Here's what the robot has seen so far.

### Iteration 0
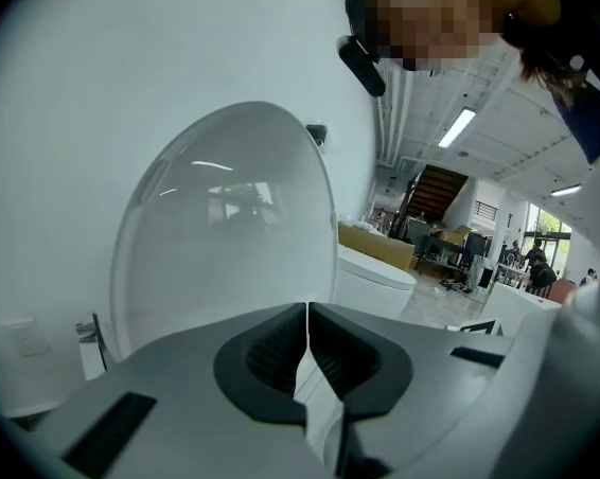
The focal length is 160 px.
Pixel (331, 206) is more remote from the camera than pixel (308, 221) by 4.2cm.
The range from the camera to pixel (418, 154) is 321.1cm.
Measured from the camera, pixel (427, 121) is 207.1cm away.

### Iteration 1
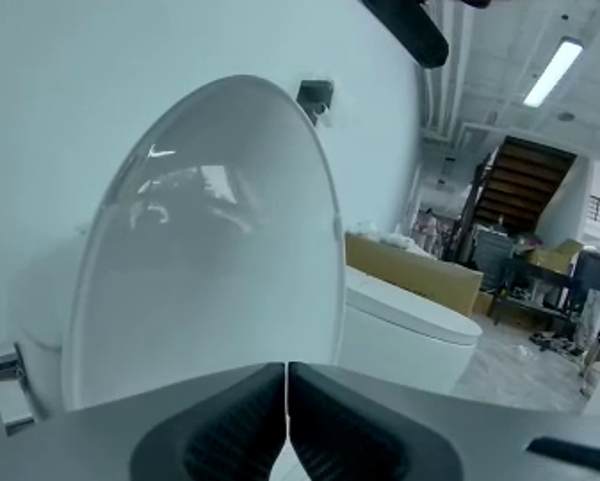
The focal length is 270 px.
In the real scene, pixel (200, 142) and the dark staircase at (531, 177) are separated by 573.7cm, point to point.
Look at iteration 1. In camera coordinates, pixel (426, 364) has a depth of 88.8cm.
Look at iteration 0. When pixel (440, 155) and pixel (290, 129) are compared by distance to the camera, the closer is pixel (290, 129).
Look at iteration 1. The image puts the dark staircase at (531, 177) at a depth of 393.4cm.
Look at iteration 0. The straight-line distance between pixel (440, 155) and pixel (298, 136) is 470.7cm.
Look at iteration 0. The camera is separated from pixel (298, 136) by 19.7cm.
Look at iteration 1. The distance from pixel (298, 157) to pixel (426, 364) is 92.1cm.
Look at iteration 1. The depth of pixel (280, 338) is 32.2cm.
